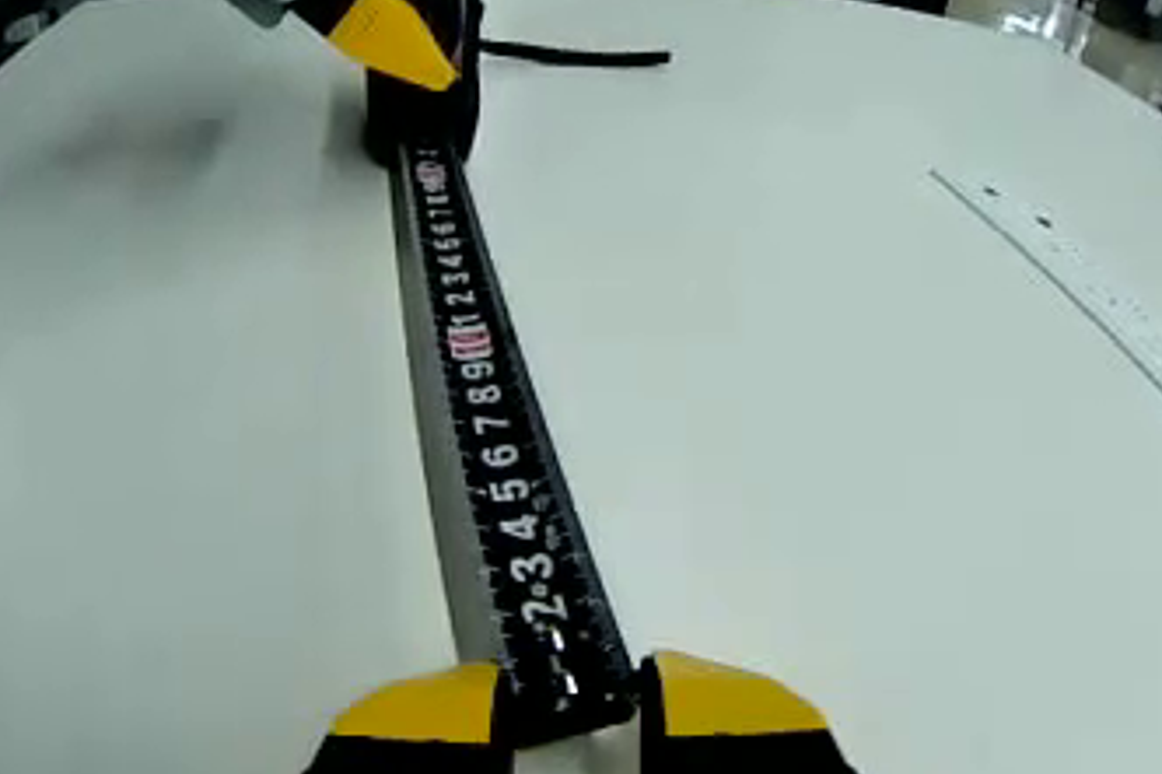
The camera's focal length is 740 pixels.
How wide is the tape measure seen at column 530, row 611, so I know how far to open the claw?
2.9 centimetres
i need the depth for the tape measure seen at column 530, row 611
12.5 centimetres
